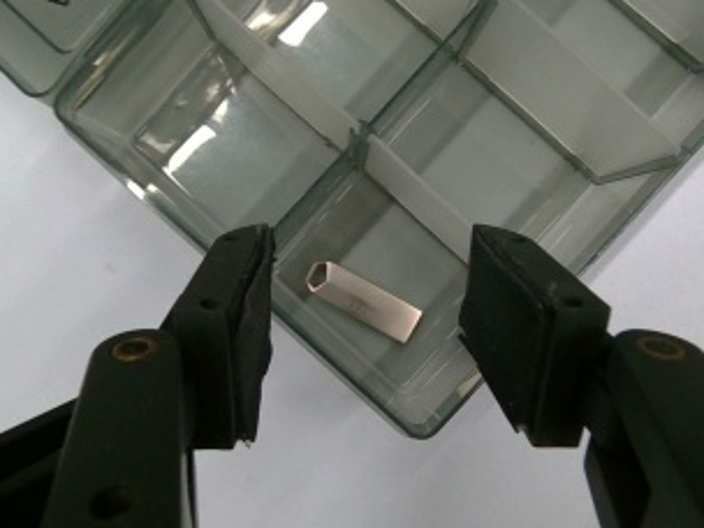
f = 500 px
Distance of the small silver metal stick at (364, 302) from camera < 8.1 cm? no
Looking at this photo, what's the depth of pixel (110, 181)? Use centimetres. around 16.6 cm
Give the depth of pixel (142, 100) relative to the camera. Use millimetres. around 161 mm
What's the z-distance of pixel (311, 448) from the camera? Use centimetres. around 16.7 cm
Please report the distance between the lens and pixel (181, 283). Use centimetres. around 16.6 cm
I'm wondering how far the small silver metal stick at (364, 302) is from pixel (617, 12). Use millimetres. around 126 mm
